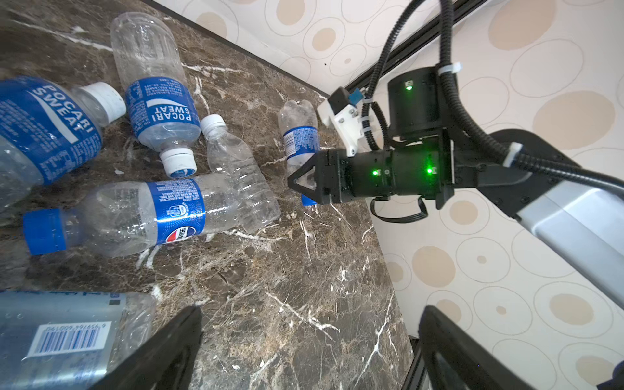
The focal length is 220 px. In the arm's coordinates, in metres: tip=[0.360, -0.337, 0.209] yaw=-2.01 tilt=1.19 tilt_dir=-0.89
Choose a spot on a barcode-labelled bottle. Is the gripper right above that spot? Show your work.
Barcode-labelled bottle: at (63, 338)
Where the gripper would land: (156, 327)
Error right in the picture ≈ -0.065 m
Error up in the picture ≈ -0.006 m
Picture right, in the arm's axes = (cos(yaw), sin(yaw)) = (cos(-2.01), sin(-2.01)) = (-0.425, -0.905)
Picture up, in the arm's axes = (-sin(yaw), cos(yaw)) = (0.905, -0.425)
Move = error right * picture right + error up * picture up = -0.065 * (-0.425, -0.905) + (-0.006) * (0.905, -0.425) = (0.022, 0.061) m
Target = tip + move = (0.360, -0.337) + (0.022, 0.061) = (0.382, -0.276) m
Distance to move = sqrt(0.022^2 + 0.061^2) = 0.065 m
Lined up (within 0.02 m)? 0.065 >= 0.02, so no
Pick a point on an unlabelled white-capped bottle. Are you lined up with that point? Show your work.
Unlabelled white-capped bottle: at (239, 172)
Where the gripper would land: (156, 327)
Error right in the picture ≈ 0.031 m
Error up in the picture ≈ 0.160 m
Picture right, in the arm's axes = (cos(yaw), sin(yaw)) = (cos(-2.01), sin(-2.01)) = (-0.425, -0.905)
Picture up, in the arm's axes = (-sin(yaw), cos(yaw)) = (0.905, -0.425)
Move = error right * picture right + error up * picture up = 0.031 * (-0.425, -0.905) + 0.160 * (0.905, -0.425) = (0.132, -0.096) m
Target = tip + move = (0.360, -0.337) + (0.132, -0.096) = (0.492, -0.433) m
Distance to move = sqrt(0.132^2 + (-0.096)^2) = 0.163 m
Lined up (within 0.02 m)? 0.163 >= 0.02, so no
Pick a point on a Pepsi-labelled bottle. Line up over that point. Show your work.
Pepsi-labelled bottle: at (152, 213)
Where the gripper would land: (156, 327)
Error right in the picture ≈ -0.044 m
Error up in the picture ≈ 0.079 m
Picture right, in the arm's axes = (cos(yaw), sin(yaw)) = (cos(-2.01), sin(-2.01)) = (-0.425, -0.905)
Picture up, in the arm's axes = (-sin(yaw), cos(yaw)) = (0.905, -0.425)
Move = error right * picture right + error up * picture up = -0.044 * (-0.425, -0.905) + 0.079 * (0.905, -0.425) = (0.090, 0.006) m
Target = tip + move = (0.360, -0.337) + (0.090, 0.006) = (0.450, -0.331) m
Distance to move = sqrt(0.090^2 + 0.006^2) = 0.090 m
Lined up already (within 0.02 m)? 0.090 >= 0.02, so no
